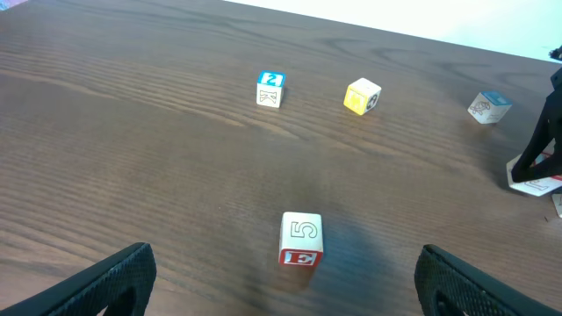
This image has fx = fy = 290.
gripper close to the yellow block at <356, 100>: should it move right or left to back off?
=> left
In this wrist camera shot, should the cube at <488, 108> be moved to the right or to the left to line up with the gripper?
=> left
